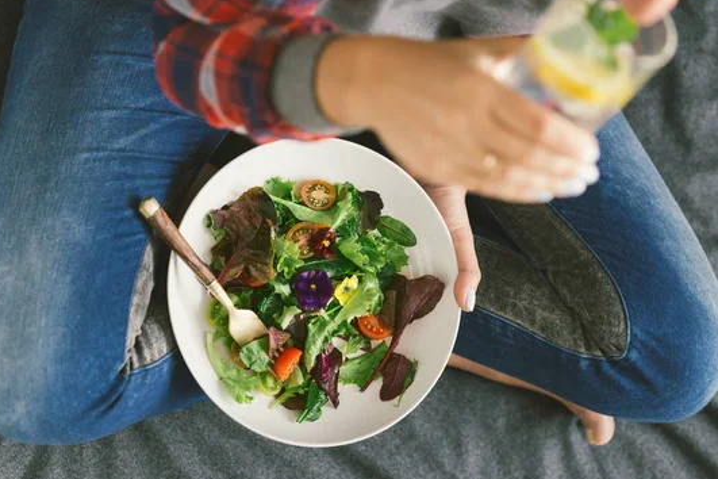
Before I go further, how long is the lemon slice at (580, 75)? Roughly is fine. About 2 inches
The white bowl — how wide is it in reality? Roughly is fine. About 10 inches
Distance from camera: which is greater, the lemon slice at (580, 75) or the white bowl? The white bowl
